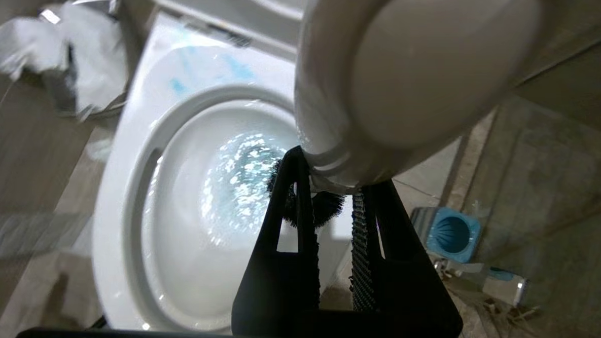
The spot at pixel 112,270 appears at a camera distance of 44.7 cm.
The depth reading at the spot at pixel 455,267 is 75.5 cm.
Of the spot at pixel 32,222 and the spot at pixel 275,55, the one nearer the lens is the spot at pixel 275,55.
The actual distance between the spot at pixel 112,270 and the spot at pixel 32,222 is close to 35.8 cm.
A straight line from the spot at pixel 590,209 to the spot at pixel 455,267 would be 46.9 cm long.
